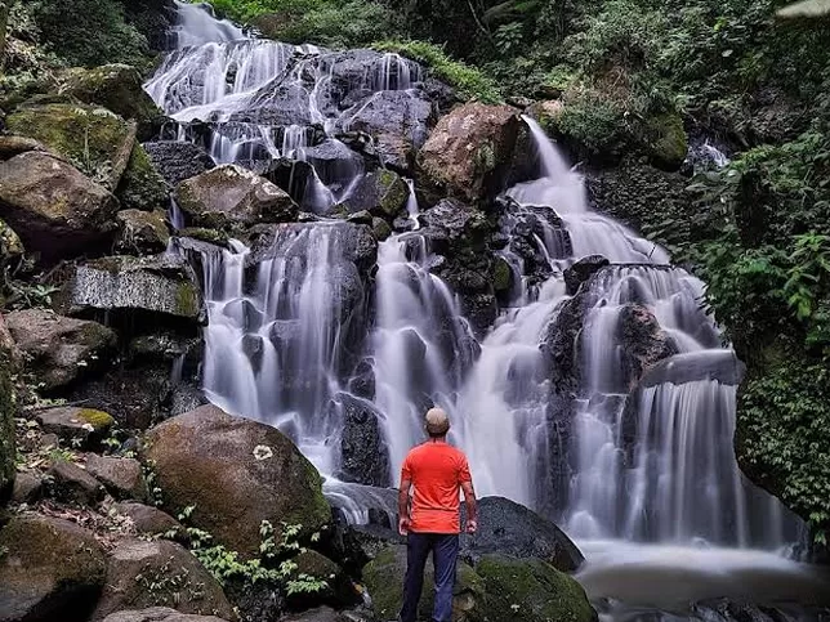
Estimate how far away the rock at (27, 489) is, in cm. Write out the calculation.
Edges: (12, 489), (43, 489)
Physical span ≈ 22.1 cm
Apparent span = 43 − 12 = 31 px
Focal length ≈ 760 px
Distance = focal length × physical span ÷ apparent span = 760 × 22.1 ÷ 31 = 541.8 cm
